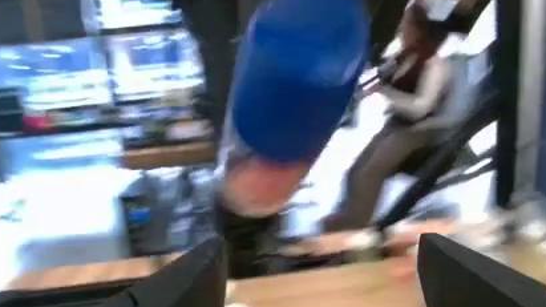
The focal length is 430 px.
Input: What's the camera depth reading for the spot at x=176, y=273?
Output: 0.08 meters.
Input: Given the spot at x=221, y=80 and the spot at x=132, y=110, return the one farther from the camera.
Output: The spot at x=132, y=110.
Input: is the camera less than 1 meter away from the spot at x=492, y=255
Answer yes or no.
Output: Yes.
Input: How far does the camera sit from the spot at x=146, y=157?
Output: 1.82 meters.
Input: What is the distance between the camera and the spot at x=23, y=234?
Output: 3.40 meters.
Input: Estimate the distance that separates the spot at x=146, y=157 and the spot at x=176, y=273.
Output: 1.81 meters.
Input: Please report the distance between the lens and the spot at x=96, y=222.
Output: 3.49 meters.
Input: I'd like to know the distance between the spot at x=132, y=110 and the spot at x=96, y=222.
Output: 0.95 meters.
